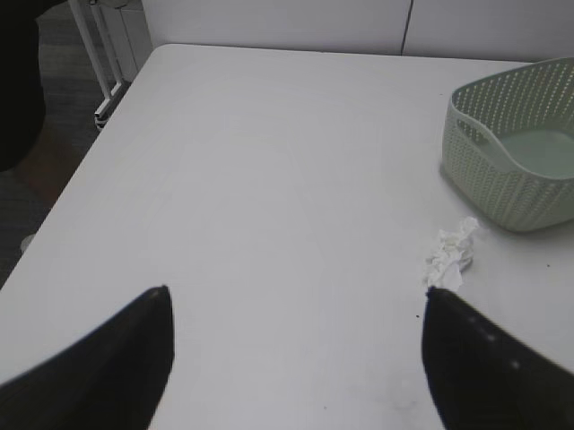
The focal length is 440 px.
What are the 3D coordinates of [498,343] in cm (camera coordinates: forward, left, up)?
(8.7, -4.1, -2.8)

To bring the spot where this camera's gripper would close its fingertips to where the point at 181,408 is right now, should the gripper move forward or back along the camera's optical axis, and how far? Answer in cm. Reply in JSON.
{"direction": "forward", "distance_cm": 21.8}

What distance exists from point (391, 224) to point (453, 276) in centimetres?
9.3

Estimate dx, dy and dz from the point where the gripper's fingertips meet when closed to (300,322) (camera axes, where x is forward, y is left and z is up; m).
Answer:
(0.268, -0.008, -0.073)

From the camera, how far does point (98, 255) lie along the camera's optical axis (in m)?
0.435

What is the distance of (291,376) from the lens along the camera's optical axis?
0.355 meters

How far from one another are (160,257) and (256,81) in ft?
1.067

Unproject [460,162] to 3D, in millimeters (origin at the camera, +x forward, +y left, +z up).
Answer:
(454, -175, 41)

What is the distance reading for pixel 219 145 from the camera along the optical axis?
550 millimetres

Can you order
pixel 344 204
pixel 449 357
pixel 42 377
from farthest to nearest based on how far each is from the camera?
pixel 344 204
pixel 449 357
pixel 42 377

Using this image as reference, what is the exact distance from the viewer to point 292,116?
593mm

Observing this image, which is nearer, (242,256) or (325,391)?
(325,391)

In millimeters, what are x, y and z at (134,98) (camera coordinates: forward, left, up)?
(617, 217, 145)

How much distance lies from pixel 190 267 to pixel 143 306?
330 millimetres

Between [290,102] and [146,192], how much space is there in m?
0.237

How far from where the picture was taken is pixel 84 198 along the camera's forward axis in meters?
0.488

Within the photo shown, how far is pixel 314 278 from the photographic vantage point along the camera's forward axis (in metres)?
0.419

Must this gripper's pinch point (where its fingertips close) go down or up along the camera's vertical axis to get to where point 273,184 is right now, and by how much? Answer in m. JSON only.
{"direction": "up", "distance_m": 0.053}

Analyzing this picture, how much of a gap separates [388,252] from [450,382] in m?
0.344

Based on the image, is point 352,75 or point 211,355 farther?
point 352,75

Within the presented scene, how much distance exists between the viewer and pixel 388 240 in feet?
1.474

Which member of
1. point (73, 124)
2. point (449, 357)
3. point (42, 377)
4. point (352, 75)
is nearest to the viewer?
point (42, 377)

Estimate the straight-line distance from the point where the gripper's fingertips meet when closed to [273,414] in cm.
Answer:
25.1

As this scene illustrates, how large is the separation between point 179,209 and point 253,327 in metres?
0.163

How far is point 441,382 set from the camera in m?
0.106

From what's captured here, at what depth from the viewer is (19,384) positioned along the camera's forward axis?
74 millimetres

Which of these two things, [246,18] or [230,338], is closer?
[230,338]
